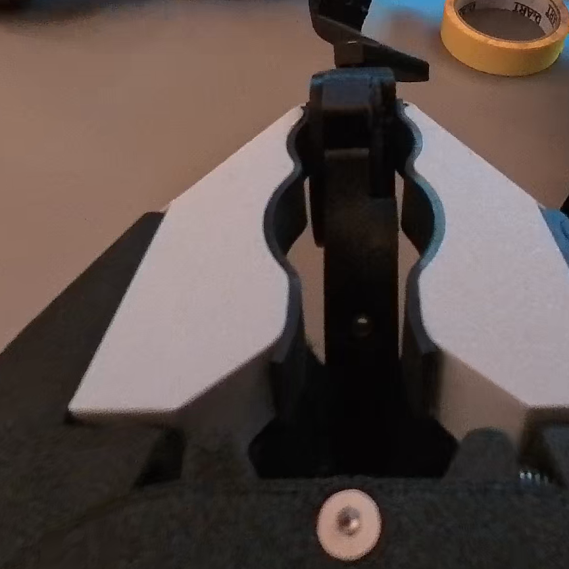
Q: How far away from the viewer does the surface at column 470, row 389 sit in cm?
A: around 7.0cm
Q: I'd like to know the distance between the black bracket at column 355, row 17 and the surface at column 383, row 322. (in cm)
A: around 13.2cm
Q: From where the camera stands, is the black bracket at column 355, row 17 or the surface at column 97, row 549 closer?
A: the surface at column 97, row 549
Q: The surface at column 24, row 223 — depth in cm?
A: around 32.2cm
Q: Roughly how far is the surface at column 97, row 549 from the surface at column 24, row 223 in the actual scene in cm?
A: around 30.0cm
